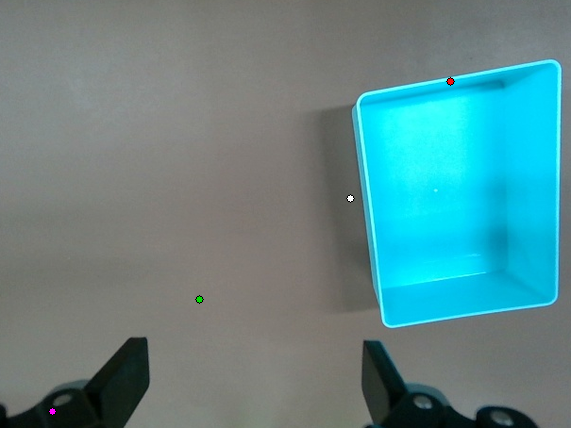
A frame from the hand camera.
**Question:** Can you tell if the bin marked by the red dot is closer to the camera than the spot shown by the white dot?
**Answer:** yes

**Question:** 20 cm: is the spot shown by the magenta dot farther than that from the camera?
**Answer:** no

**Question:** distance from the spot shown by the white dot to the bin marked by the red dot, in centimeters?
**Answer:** 21.0

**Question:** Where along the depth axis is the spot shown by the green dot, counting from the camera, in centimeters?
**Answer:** 60.6

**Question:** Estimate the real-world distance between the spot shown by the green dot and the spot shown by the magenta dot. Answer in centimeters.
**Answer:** 52.0

